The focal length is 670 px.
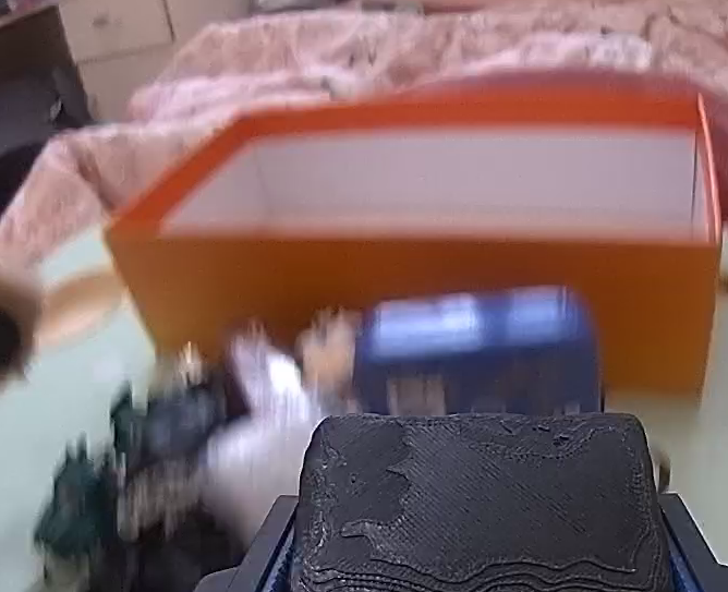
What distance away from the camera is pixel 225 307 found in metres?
0.269

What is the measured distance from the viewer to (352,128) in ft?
1.129

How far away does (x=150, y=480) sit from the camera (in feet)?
0.571

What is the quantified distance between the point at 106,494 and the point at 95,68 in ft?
5.165

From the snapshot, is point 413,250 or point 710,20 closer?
point 413,250

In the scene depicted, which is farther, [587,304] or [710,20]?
[710,20]

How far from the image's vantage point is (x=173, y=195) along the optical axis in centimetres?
31.3

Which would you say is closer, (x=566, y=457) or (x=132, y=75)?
(x=566, y=457)

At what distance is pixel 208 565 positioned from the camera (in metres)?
0.166

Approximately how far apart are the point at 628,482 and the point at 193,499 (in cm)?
11.7

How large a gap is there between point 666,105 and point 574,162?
0.172ft

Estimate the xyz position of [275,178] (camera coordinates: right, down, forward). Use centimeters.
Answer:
(-5.0, -6.5, 37.1)

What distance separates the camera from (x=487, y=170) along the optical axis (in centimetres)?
32.9

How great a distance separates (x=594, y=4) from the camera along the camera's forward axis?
1.030 metres

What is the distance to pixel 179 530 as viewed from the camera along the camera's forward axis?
0.559ft

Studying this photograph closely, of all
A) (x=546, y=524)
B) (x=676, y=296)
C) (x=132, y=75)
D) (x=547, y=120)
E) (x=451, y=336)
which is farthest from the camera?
(x=132, y=75)

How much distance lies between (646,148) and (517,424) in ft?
0.724

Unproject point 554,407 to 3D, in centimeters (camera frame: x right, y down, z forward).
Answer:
(5.0, 2.9, 17.2)

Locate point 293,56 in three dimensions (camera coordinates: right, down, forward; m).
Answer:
(-0.109, -0.345, 0.940)

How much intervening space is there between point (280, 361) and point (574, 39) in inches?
26.24

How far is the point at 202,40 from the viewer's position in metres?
0.998

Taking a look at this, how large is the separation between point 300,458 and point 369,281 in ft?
0.266

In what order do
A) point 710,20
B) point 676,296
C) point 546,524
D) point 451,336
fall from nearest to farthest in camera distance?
1. point 546,524
2. point 451,336
3. point 676,296
4. point 710,20
